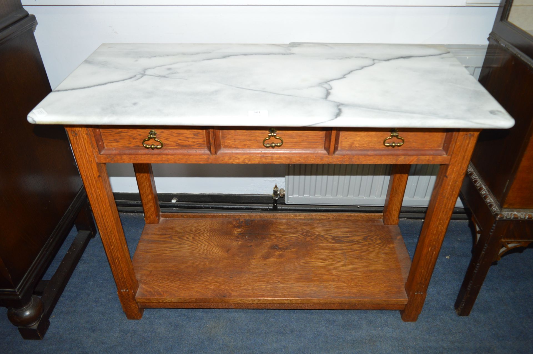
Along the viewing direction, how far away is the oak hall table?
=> 4.4 ft
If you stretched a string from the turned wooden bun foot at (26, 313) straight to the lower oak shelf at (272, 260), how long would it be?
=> 2.4 ft
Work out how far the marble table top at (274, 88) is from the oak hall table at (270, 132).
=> 0.4 ft
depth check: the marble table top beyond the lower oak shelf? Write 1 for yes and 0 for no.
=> 0
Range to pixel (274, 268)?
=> 5.7 ft
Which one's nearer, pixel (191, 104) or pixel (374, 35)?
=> pixel (191, 104)
